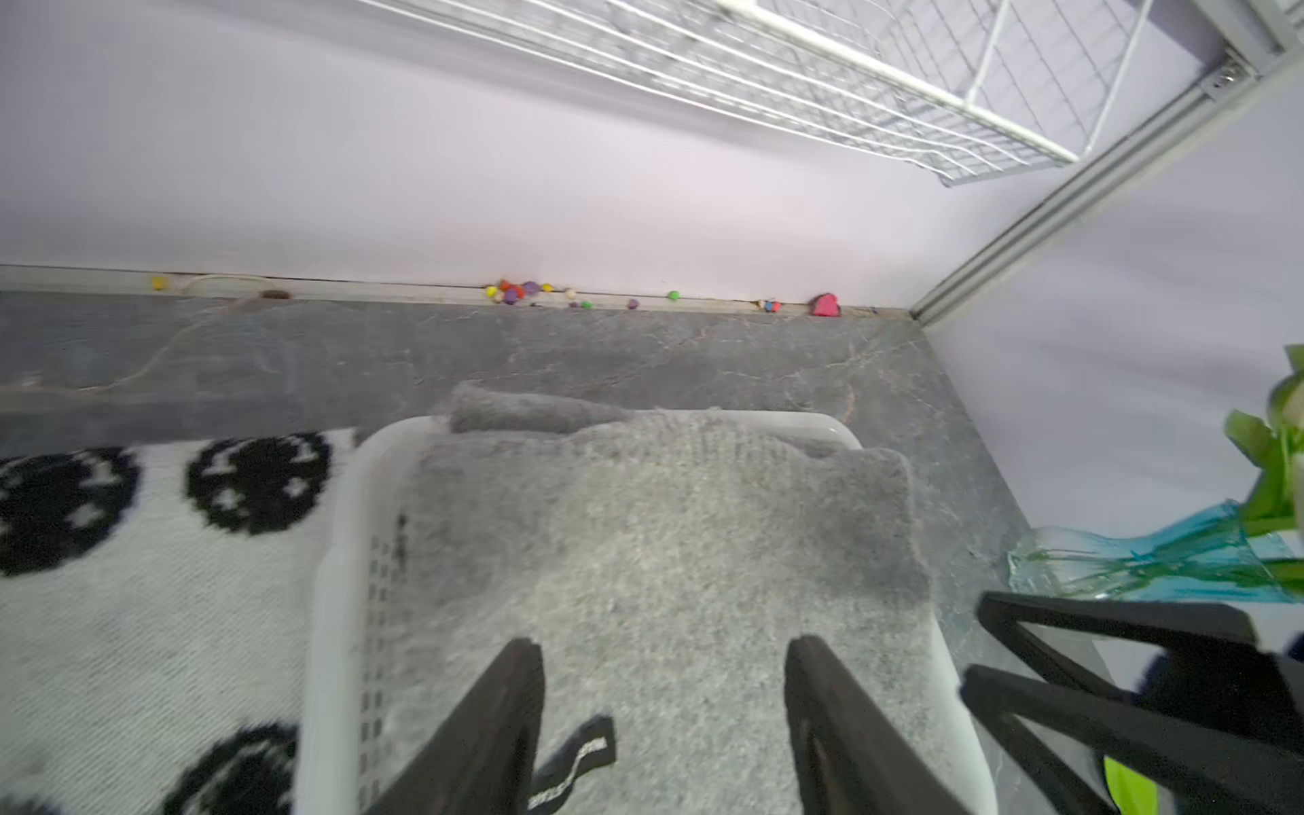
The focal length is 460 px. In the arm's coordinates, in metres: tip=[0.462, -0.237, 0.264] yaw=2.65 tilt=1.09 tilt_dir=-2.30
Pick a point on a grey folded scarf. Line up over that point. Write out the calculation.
Grey folded scarf: at (670, 551)
Going straight down, the gripper lands at: (496, 696)
Error right in the image ≈ 0.061 m
Error up in the image ≈ 0.058 m
Image right, in the arm's axes = (cos(yaw), sin(yaw)) = (cos(2.65), sin(2.65)) = (-0.882, 0.472)
Image up, in the arm's axes = (-sin(yaw), cos(yaw)) = (-0.472, -0.882)
Move = error right * image right + error up * image up = 0.061 * (-0.882, 0.472) + 0.058 * (-0.472, -0.882) = (-0.081, -0.022) m
Goal = tip + move = (0.462, -0.237) + (-0.081, -0.022) = (0.381, -0.259) m
Distance to move = sqrt((-0.081)^2 + (-0.022)^2) = 0.084 m
Lined up before the move (within 0.02 m)? 0.084 >= 0.02, so no
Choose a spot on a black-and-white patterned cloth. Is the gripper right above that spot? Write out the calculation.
Black-and-white patterned cloth: at (140, 565)
Going straight down, the gripper lands at: (496, 696)
Error right in the image ≈ -0.176 m
Error up in the image ≈ 0.047 m
Image right, in the arm's axes = (cos(yaw), sin(yaw)) = (cos(2.65), sin(2.65)) = (-0.882, 0.472)
Image up, in the arm's axes = (-sin(yaw), cos(yaw)) = (-0.472, -0.882)
Move = error right * image right + error up * image up = -0.176 * (-0.882, 0.472) + 0.047 * (-0.472, -0.882) = (0.133, -0.125) m
Goal = tip + move = (0.462, -0.237) + (0.133, -0.125) = (0.595, -0.362) m
Distance to move = sqrt(0.133^2 + (-0.125)^2) = 0.183 m
Lined up (within 0.02 m)? 0.183 >= 0.02, so no
